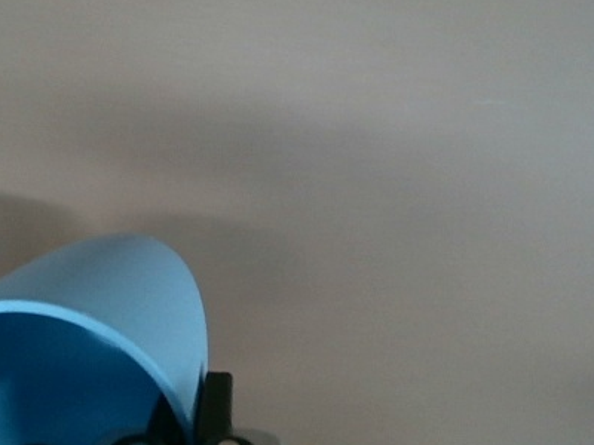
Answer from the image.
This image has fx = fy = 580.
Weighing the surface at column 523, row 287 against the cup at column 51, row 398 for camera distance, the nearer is the cup at column 51, row 398.
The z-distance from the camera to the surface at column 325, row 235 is 0.326 m.
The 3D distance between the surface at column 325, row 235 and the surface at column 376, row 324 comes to 0.074 m.
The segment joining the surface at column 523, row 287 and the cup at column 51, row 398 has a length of 0.335 m.
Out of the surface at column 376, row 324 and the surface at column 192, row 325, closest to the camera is the surface at column 192, row 325.
